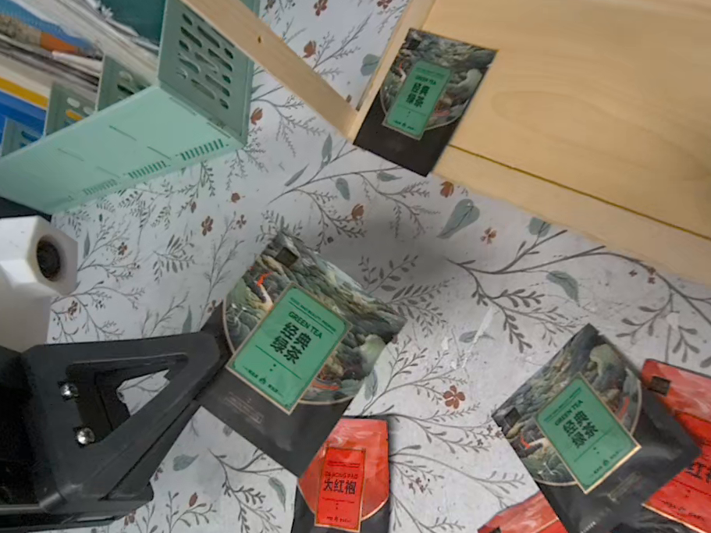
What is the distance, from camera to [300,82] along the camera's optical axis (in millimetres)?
380

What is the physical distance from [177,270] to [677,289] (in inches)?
17.31

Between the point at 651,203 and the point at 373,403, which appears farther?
the point at 373,403

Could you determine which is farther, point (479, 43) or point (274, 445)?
point (479, 43)

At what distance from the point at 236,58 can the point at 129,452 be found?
1.294 feet

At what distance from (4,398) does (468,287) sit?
0.804 ft

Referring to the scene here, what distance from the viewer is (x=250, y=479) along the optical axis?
409mm

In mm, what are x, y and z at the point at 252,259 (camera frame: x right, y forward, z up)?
(-85, 482, 3)

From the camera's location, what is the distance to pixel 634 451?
0.24 metres

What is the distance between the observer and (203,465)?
445 mm

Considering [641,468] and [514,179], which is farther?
[514,179]

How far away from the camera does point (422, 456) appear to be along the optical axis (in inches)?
12.90

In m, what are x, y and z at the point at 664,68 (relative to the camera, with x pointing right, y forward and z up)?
(0.174, 0.282, 0.104)

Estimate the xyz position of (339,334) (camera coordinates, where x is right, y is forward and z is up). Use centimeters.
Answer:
(-0.6, 25.7, -3.2)

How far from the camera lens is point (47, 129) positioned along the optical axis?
1.854 feet

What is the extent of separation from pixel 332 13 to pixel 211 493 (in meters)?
0.40

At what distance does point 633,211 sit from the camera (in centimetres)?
26.7

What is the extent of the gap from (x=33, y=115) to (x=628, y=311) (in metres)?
0.59

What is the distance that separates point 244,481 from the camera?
413mm

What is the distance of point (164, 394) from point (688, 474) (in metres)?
0.26

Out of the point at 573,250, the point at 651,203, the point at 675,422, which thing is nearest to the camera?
the point at 675,422

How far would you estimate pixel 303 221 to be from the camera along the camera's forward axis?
17.98 inches

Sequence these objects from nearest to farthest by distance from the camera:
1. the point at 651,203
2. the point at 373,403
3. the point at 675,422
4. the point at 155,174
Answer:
the point at 675,422 → the point at 651,203 → the point at 373,403 → the point at 155,174
